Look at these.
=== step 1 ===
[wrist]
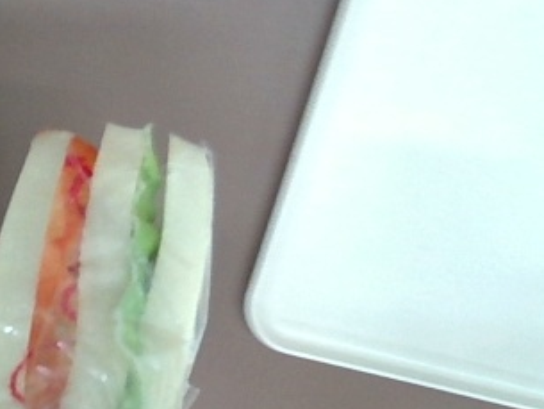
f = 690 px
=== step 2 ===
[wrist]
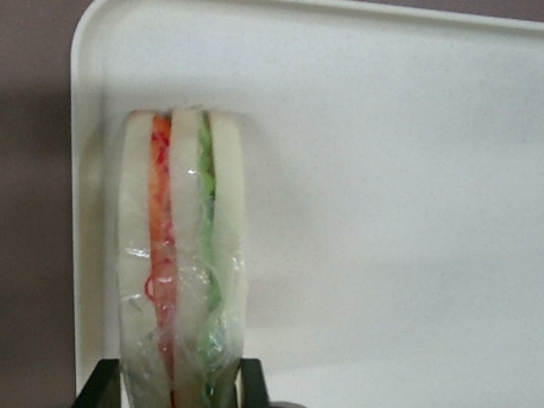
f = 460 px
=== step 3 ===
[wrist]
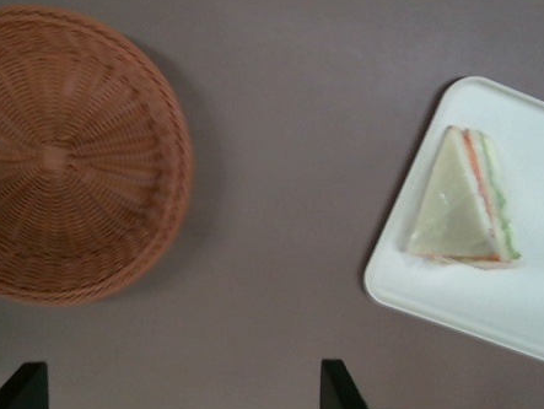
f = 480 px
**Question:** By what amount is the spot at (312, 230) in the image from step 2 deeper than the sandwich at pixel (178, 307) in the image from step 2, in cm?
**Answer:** 9.4 centimeters

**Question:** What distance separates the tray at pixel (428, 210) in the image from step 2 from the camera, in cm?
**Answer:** 24.2 centimeters

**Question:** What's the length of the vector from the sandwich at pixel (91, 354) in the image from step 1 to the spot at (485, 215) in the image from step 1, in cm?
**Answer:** 33.5 centimeters

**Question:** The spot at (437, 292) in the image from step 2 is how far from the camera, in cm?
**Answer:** 25.5 centimeters

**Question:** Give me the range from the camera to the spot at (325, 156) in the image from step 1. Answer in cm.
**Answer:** 40.3 centimeters

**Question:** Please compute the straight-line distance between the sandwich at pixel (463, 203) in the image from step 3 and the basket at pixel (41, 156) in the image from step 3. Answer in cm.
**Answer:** 45.6 centimeters

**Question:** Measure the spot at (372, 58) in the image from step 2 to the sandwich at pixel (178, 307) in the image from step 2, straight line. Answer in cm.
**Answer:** 14.7 centimeters

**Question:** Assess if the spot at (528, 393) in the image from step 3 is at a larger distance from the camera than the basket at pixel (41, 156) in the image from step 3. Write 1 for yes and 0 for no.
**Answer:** 1

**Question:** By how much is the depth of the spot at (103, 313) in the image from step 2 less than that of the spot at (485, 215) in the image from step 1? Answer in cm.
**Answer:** 18.6 centimeters

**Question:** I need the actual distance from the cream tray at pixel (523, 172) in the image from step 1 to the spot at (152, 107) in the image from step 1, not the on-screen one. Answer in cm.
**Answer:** 21.3 centimeters

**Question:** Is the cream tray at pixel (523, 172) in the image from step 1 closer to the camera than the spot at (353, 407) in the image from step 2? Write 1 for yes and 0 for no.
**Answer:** 0

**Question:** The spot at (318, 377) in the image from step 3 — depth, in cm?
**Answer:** 57.3 centimeters

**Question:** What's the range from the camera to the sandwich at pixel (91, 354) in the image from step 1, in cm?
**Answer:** 12.9 centimeters

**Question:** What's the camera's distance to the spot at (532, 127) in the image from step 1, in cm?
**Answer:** 41.0 centimeters

